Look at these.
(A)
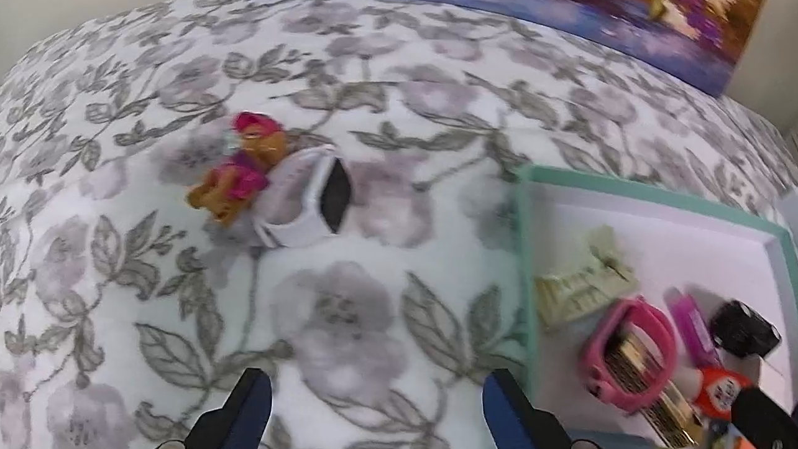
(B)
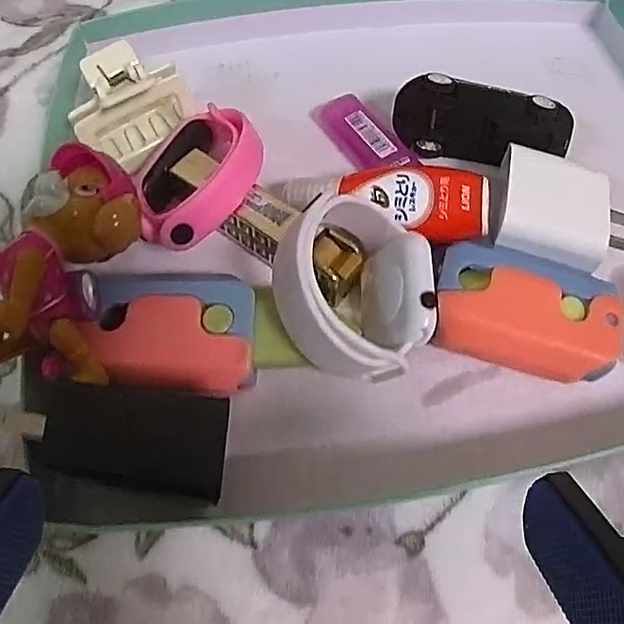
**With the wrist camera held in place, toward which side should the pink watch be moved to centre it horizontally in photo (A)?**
left

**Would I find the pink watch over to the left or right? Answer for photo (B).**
left

